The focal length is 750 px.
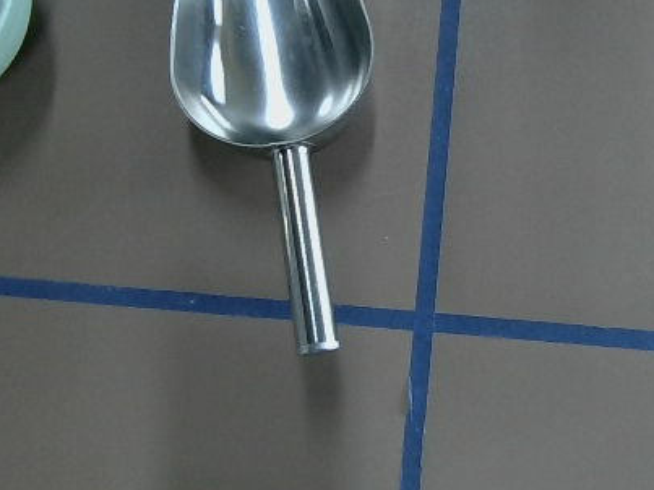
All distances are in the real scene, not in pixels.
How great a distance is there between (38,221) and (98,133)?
5.5 cm

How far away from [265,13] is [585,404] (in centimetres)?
25.4

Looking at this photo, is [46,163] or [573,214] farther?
[46,163]

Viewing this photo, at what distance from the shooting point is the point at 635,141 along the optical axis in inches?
14.66

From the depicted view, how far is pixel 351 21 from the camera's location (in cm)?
36.2

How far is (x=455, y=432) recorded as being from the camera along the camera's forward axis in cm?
37.3

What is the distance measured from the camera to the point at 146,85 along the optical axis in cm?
40.5

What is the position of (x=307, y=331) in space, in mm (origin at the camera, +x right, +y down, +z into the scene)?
(-8, 38, 329)

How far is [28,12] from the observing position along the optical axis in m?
0.39

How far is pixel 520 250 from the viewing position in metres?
0.38

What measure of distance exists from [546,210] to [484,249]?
38 millimetres

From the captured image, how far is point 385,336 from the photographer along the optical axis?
381mm

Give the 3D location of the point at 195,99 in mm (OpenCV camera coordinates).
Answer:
(-62, -69, 362)

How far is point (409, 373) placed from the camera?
378mm

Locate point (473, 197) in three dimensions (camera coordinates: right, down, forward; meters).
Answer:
(0.075, -0.025, 0.380)

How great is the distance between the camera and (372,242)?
385 millimetres

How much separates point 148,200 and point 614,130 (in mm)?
244

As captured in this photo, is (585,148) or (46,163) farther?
(46,163)

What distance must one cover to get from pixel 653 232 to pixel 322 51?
191 millimetres

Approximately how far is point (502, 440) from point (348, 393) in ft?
0.26

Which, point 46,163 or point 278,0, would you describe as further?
point 46,163
